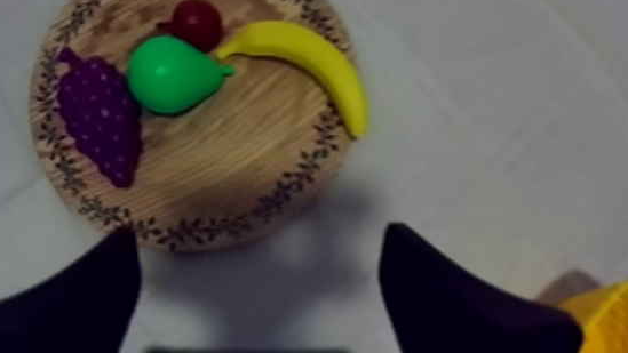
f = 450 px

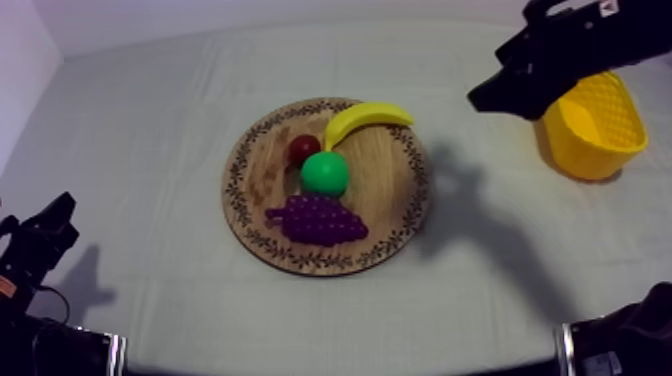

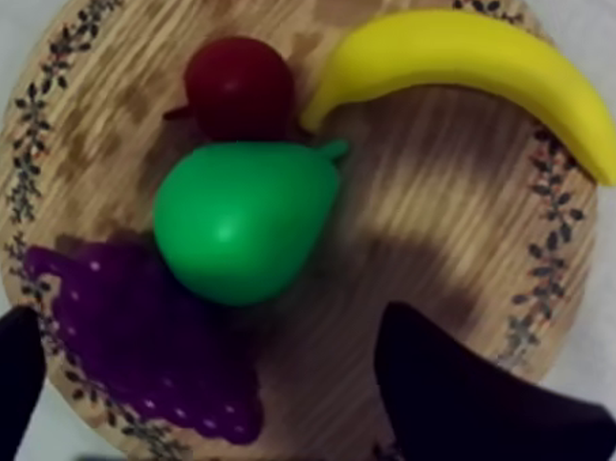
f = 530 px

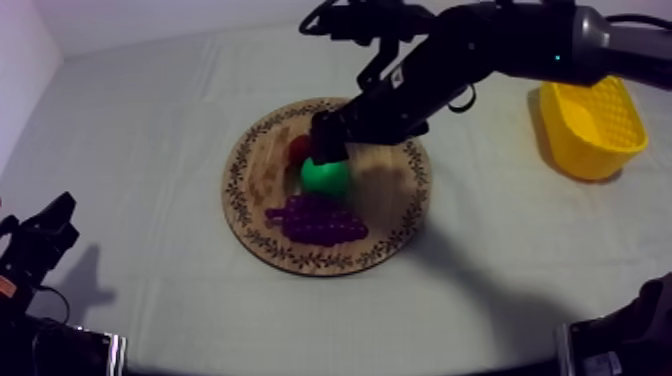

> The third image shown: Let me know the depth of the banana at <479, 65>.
19.8 centimetres
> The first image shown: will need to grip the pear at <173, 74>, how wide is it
7.5 centimetres
